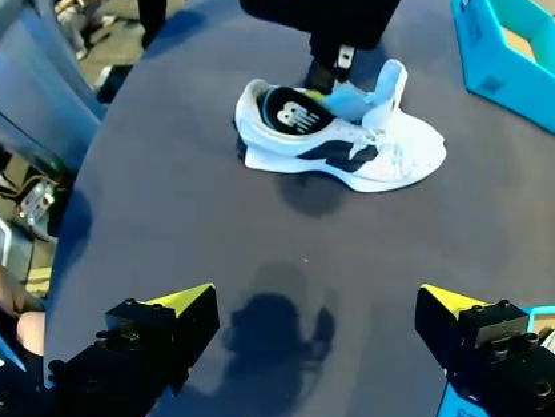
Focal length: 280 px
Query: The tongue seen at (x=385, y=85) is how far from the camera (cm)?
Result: Around 26.1 centimeters
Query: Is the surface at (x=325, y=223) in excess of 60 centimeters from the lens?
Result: No
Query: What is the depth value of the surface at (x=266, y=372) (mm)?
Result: Around 321 millimeters
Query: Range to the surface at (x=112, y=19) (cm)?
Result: Around 151.9 centimeters
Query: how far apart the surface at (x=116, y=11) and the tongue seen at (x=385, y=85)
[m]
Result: Around 2.482 meters
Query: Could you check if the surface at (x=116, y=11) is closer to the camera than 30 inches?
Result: No
